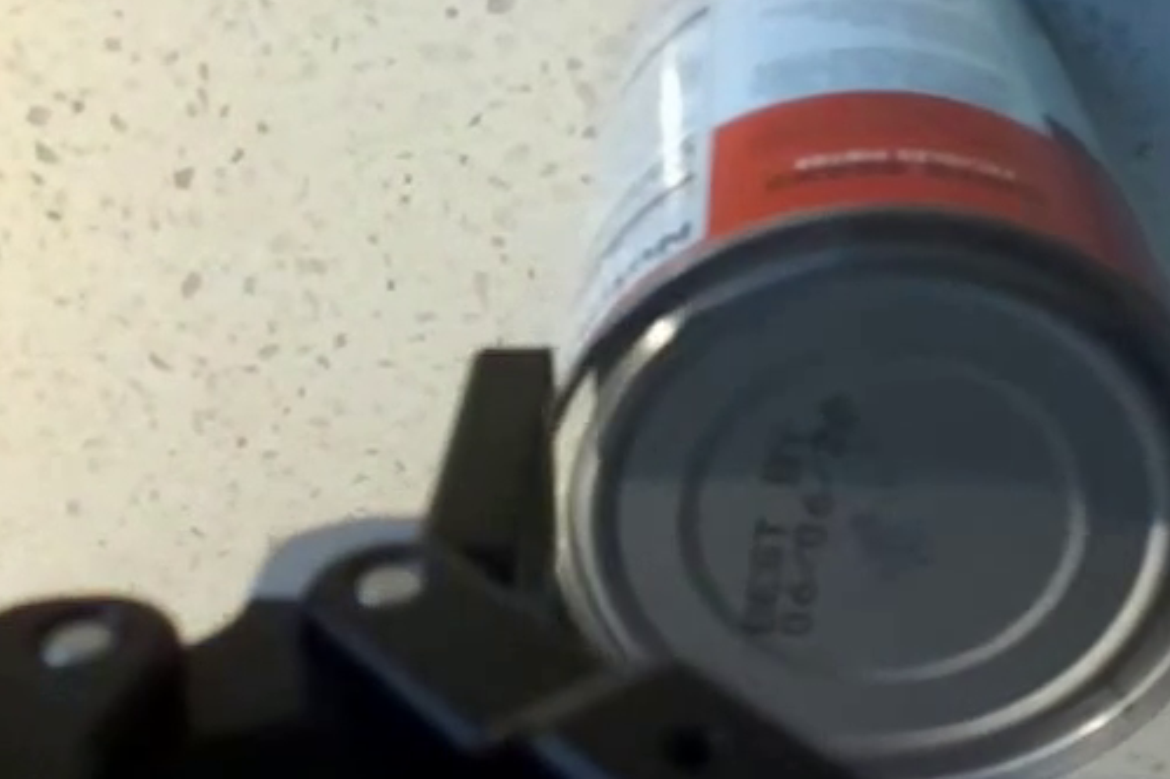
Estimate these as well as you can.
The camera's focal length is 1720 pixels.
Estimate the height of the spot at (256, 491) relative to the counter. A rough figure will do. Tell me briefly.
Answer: It's 0 millimeters up.
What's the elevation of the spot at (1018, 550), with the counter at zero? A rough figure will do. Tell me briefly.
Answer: Its height is 113 millimeters.
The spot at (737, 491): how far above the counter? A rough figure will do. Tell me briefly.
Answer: Its height is 113 millimeters.
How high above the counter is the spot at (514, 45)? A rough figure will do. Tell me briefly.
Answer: Its height is 0 millimeters.
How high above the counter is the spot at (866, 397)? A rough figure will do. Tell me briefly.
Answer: It's 112 millimeters up.
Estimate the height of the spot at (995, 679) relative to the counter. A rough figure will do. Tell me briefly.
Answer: Its height is 113 millimeters.
